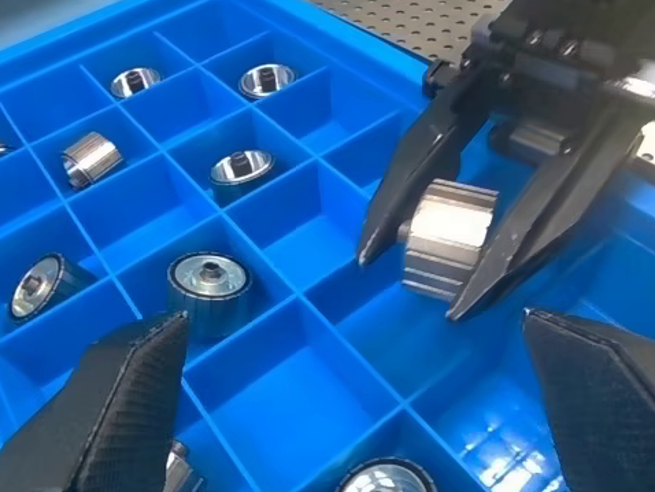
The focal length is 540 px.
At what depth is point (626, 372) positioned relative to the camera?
0.07 m

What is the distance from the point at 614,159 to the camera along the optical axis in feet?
0.50

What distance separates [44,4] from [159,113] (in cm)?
27.7

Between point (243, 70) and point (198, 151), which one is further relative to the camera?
point (243, 70)

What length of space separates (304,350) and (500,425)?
0.258 ft

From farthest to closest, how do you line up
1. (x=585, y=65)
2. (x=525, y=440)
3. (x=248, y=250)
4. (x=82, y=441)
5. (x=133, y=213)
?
1. (x=133, y=213)
2. (x=248, y=250)
3. (x=525, y=440)
4. (x=585, y=65)
5. (x=82, y=441)

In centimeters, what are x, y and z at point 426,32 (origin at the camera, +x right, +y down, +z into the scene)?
(7.3, -15.8, 40.9)

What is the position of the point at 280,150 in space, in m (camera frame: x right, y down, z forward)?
(-0.023, -0.047, 0.268)

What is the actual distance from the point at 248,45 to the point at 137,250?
0.14m

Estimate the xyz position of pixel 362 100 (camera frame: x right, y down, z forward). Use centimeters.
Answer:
(1.8, -7.5, 28.3)

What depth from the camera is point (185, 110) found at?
1.022ft

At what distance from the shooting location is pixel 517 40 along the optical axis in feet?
0.53

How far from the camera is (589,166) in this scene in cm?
15.3

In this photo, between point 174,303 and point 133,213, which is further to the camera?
point 133,213

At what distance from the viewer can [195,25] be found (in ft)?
1.13

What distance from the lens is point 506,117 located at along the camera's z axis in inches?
7.30

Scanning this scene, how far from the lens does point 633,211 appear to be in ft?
0.61

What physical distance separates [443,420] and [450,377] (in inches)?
0.73

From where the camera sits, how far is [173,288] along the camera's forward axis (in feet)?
0.69

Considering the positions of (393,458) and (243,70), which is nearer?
(393,458)

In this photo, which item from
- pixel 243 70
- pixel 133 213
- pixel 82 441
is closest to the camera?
pixel 82 441

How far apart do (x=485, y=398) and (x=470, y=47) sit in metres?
0.12

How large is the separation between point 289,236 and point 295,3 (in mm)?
139
